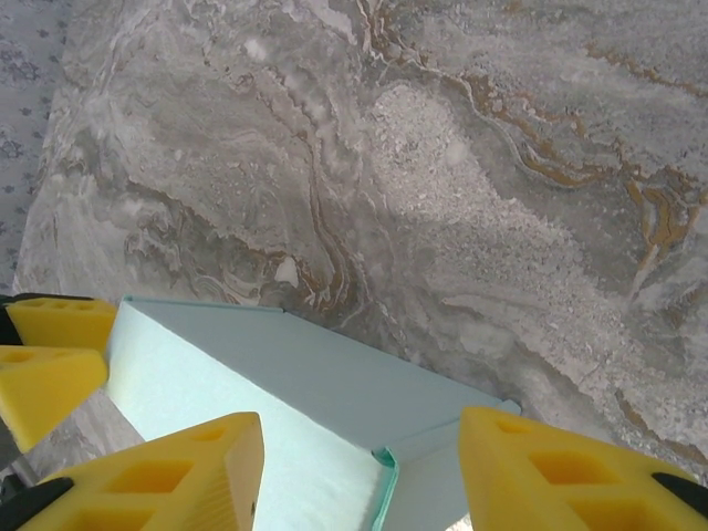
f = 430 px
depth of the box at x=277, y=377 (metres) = 0.146
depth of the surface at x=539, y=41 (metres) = 0.199
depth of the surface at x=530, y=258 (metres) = 0.189
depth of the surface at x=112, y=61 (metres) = 0.487
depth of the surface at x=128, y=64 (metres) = 0.460
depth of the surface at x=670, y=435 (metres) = 0.153
